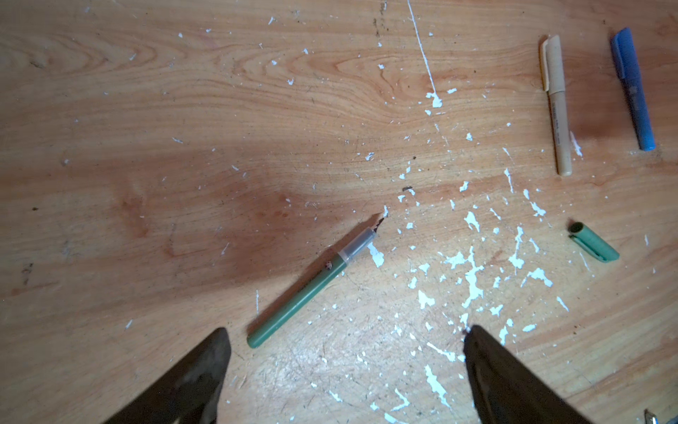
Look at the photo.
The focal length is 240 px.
Which of the image's two halves, right or left, should you print if you want the tan pen located at (552,58) in the print? Format: JSON
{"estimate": "right"}

If a loop walks image rows from top to bottom, which of the tan pen located at (552,58) or the green pen located at (335,265) does it hit first? Format: JSON
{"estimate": "the tan pen"}

To make more packing room between the gripper and the tan pen located at (552,58), which direction should the tan pen located at (552,58) be pushed, as seen from the camera, right or left? Format: JSON
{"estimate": "right"}

In top-left-origin pixel coordinates, is the y of the green pen located at (335,265) minus the y of the blue pen located at (625,56) negative or positive? Format: JSON
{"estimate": "positive"}

For a grab at the centre of this view, which way should the robot correct to get the blue pen located at (625,56), right or left? Format: JSON
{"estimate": "right"}

For the blue pen located at (625,56) to be kept by the crop, which half of the frame should be trimmed off, left or right? Format: JSON
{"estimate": "left"}

